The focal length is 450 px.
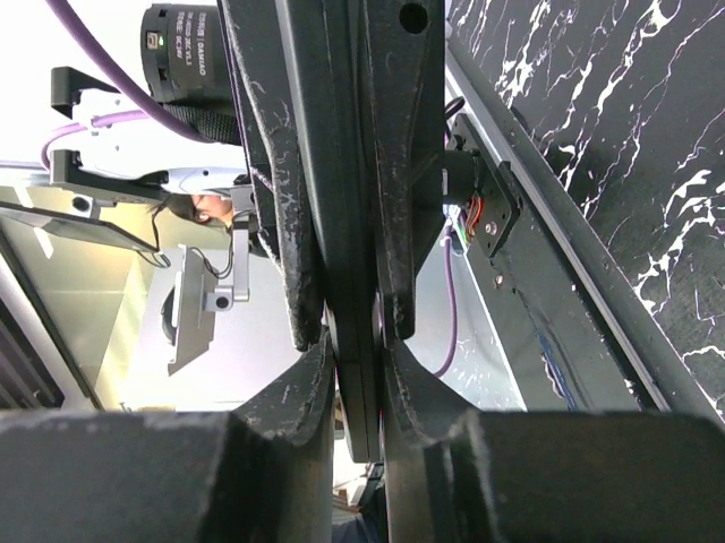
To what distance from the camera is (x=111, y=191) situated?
0.38 meters

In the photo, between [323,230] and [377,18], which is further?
[377,18]

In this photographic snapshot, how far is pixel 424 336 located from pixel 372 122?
0.61 metres

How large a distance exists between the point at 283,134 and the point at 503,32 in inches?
18.38

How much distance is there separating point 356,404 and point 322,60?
83mm

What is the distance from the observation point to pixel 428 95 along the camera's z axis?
0.13 meters

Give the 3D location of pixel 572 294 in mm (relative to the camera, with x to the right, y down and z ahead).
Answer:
(166, 15, 357)

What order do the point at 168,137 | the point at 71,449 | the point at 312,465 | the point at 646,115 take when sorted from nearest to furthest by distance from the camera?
the point at 71,449
the point at 312,465
the point at 646,115
the point at 168,137

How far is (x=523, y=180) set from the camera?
436 millimetres

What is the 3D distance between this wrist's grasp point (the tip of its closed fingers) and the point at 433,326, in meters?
0.52

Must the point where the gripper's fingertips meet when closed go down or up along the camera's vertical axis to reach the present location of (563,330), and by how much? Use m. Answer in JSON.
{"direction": "down", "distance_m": 0.026}

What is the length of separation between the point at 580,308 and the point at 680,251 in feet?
0.31

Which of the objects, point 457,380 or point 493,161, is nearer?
point 493,161

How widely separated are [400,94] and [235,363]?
231.2 cm

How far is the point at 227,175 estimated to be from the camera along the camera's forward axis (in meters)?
0.41

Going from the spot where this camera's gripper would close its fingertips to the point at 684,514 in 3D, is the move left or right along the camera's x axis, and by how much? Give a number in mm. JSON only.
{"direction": "right", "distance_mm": 23}

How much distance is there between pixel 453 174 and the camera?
1.612 ft

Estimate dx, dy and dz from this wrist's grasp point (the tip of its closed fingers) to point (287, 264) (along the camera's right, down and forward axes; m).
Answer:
(-0.015, -0.022, -0.058)

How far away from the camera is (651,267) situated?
0.28m

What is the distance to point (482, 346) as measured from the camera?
503 mm

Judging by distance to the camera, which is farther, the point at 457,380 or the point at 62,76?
the point at 457,380

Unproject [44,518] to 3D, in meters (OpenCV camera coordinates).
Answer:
(-0.022, 0.016, 0.030)

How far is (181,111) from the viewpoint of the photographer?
0.22 metres

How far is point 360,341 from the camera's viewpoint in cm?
10.3

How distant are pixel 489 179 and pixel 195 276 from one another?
0.54 m

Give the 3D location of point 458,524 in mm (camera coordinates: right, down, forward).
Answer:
(8, 22, 40)

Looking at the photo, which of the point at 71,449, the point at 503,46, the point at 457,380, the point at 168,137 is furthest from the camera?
the point at 457,380
